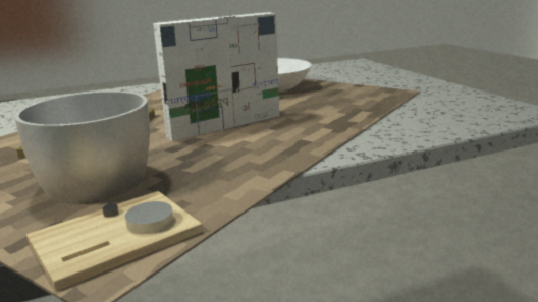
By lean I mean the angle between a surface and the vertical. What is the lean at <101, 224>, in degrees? 90
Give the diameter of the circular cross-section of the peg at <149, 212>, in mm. 40
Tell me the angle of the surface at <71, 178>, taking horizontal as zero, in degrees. 79
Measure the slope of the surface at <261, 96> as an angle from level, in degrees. 90
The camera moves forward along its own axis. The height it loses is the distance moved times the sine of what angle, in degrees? 21
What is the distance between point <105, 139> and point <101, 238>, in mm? 99
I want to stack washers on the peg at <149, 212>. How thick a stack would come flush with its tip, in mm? 9
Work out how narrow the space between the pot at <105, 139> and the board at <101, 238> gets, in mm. 30
